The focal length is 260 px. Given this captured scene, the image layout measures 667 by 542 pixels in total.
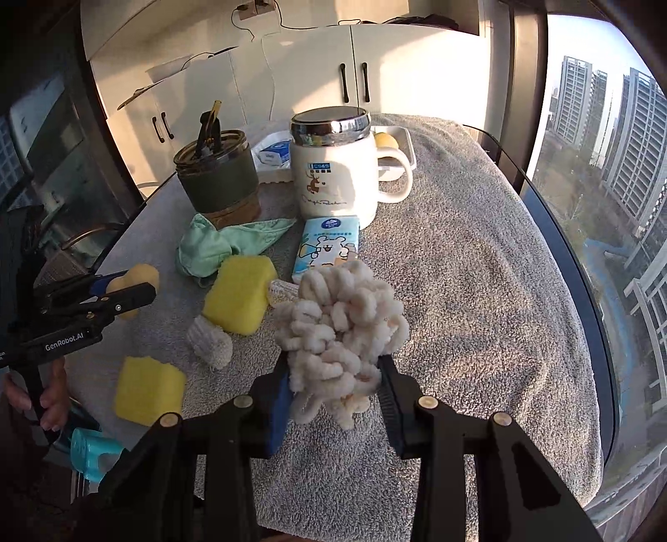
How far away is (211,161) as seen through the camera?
0.684 feet

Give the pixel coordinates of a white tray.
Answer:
(407, 146)

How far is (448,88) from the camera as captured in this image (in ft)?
1.672

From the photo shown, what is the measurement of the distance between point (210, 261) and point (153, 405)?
0.135 meters

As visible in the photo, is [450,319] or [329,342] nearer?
[329,342]

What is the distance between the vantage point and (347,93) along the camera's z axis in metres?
0.586

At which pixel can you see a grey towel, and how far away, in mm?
(480, 292), 199 mm

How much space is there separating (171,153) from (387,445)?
3.896 ft

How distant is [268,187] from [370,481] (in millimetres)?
368

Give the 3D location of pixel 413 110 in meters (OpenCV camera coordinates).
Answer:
(0.235, -0.531, 0.596)

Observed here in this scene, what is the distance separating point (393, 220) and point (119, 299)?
27.4 cm

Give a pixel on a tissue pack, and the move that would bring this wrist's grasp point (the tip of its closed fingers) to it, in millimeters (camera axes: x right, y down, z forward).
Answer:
(327, 250), offset (-7, -69, 83)

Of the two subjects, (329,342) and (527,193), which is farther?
(527,193)

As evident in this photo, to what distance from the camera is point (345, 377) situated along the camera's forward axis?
0.098 meters

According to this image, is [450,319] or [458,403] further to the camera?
[450,319]

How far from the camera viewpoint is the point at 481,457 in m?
0.058

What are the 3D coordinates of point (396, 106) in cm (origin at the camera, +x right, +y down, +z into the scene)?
(18.4, -53.9, 59.9)

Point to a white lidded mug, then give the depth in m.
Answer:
(334,171), 0.204 m

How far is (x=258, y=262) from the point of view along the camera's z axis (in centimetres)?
21.0

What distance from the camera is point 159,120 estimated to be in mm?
667

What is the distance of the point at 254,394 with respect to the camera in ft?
0.279
